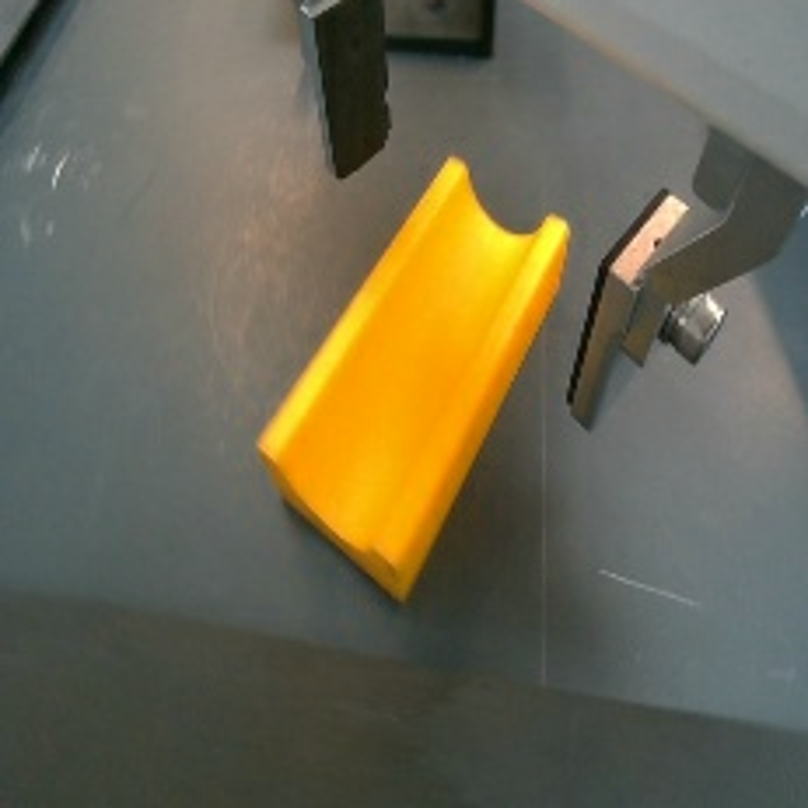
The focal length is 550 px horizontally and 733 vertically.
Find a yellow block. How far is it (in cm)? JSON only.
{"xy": [379, 431], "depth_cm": 16.3}
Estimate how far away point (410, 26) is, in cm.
25.9
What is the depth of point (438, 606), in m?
0.16
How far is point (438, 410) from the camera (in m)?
0.16
